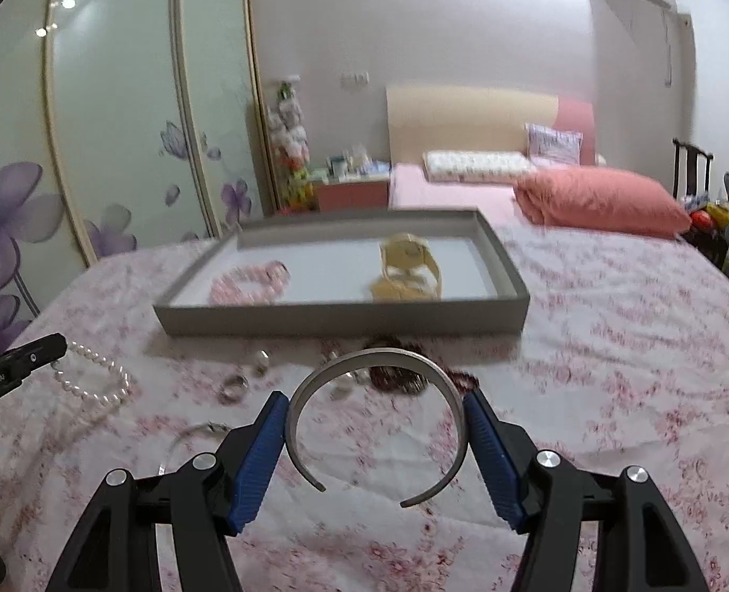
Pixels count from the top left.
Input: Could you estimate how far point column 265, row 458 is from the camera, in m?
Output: 0.087
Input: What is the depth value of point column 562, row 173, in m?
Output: 1.066
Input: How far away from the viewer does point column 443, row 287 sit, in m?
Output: 0.301
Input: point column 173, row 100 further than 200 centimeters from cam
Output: nope
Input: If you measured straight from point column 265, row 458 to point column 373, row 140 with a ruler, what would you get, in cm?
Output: 227.7
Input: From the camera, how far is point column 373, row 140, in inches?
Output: 81.4
